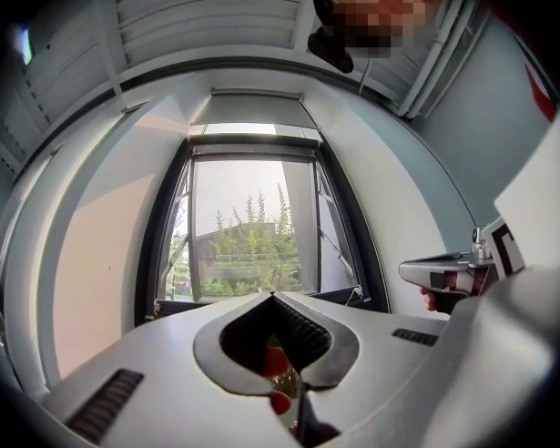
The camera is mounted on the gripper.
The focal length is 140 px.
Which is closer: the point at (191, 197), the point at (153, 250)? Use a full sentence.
Of the point at (191, 197) and the point at (153, 250), the camera is closer to the point at (153, 250).

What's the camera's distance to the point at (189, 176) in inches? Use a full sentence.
The camera's distance to the point at (189, 176) comes out to 23.5 inches.

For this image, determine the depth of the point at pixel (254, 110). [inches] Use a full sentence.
The image puts the point at pixel (254, 110) at a depth of 28.2 inches.

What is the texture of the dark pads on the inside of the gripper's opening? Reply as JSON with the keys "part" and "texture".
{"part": "dark inner pads of the gripper", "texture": "ridged"}

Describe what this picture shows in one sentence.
A wide-angle view past a grey gripper looks toward a dark-framed window with green plants outside, in a room with pale walls and a beamed ceiling.

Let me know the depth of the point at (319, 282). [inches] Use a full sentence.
Measured from the camera, the point at (319, 282) is 28.2 inches away.

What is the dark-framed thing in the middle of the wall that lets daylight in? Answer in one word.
Window

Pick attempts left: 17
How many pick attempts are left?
17 pick attempts

